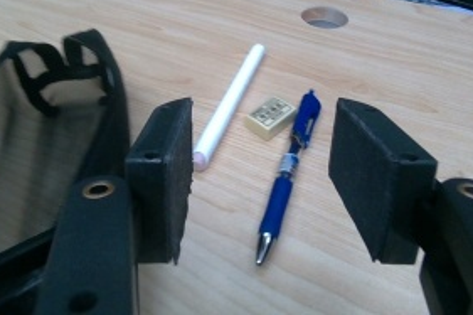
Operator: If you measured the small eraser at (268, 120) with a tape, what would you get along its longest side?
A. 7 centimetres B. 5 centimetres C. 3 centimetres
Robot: C
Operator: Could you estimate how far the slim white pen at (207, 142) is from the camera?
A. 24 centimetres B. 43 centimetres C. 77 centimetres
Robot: A
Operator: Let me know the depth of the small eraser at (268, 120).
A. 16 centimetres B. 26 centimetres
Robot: B
